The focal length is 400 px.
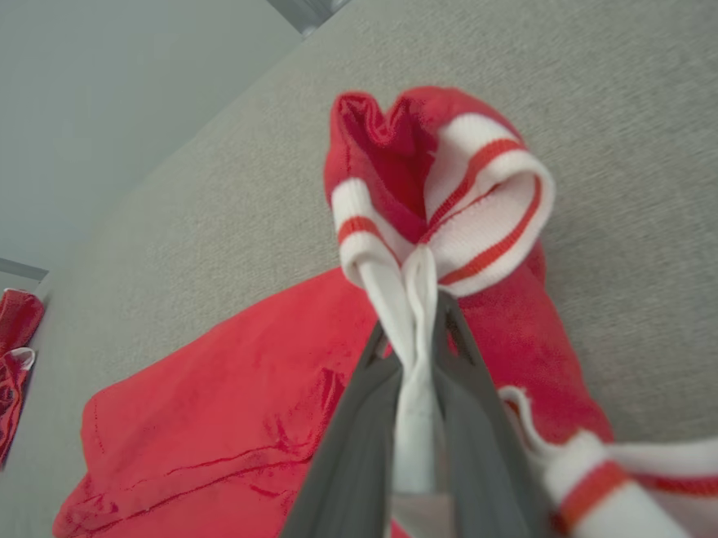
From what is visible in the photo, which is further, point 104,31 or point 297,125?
point 104,31

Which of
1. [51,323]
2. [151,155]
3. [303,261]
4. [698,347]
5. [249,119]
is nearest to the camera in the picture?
[698,347]

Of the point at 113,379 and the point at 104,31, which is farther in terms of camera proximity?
the point at 104,31

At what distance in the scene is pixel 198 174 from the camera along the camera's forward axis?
35.0cm

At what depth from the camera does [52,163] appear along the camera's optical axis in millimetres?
760

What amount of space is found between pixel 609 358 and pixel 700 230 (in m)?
0.05

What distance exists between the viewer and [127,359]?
0.33 meters

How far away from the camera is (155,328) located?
0.31 m

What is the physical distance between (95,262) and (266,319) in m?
0.32

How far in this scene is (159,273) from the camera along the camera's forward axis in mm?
337

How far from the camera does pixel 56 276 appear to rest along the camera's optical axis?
0.53m

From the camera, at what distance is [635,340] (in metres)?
0.12

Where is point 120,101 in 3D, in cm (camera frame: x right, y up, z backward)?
(-38.2, 27.0, -68.9)

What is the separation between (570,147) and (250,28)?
617 millimetres

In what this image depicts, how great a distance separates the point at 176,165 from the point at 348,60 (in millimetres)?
208

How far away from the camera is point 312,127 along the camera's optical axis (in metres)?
0.26

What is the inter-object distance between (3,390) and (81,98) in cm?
44.7

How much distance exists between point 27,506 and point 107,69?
1.912 ft

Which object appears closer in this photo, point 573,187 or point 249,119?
point 573,187

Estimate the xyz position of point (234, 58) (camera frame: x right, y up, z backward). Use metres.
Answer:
(-0.193, 0.332, -0.658)

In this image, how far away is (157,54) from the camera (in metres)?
0.64

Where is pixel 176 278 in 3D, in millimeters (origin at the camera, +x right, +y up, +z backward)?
(-133, -7, -314)

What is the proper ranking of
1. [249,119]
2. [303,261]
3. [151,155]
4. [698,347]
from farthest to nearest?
[151,155], [249,119], [303,261], [698,347]
